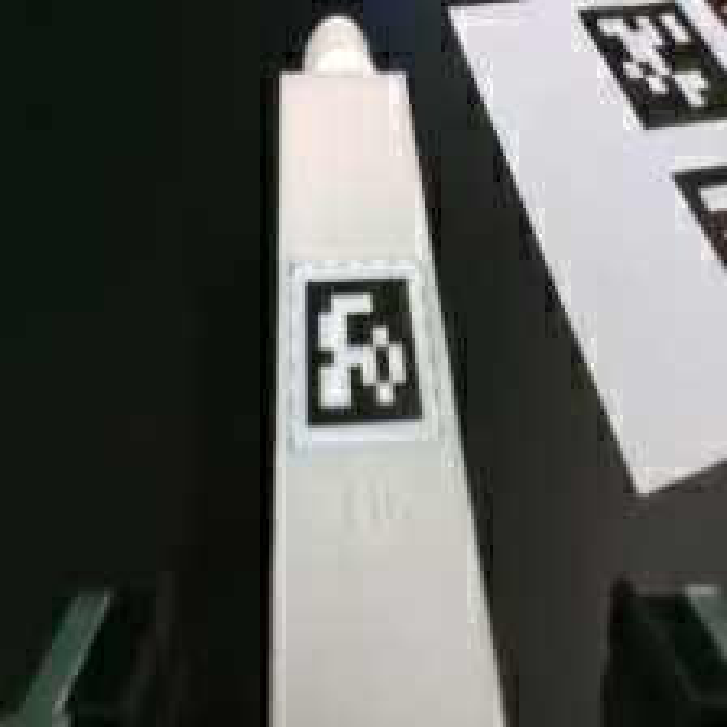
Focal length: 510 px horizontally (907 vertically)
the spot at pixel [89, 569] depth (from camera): 10.7 centimeters
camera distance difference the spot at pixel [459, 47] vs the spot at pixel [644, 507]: 7.9 centimeters
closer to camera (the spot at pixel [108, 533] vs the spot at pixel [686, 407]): the spot at pixel [108, 533]
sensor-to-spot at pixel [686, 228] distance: 16.0 centimeters
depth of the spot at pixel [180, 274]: 14.3 centimeters
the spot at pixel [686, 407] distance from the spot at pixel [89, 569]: 14.2 centimeters
